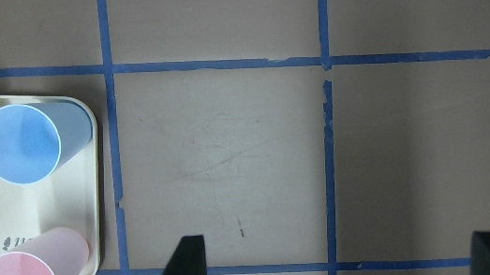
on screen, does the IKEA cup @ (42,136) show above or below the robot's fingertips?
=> The IKEA cup @ (42,136) appears above the robot's fingertips in the shot.
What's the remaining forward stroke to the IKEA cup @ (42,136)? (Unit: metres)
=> 0.309 m more.
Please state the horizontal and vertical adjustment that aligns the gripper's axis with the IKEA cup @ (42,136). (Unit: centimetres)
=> The gripper should go 29.5 cm to the left and 2.9 cm down.
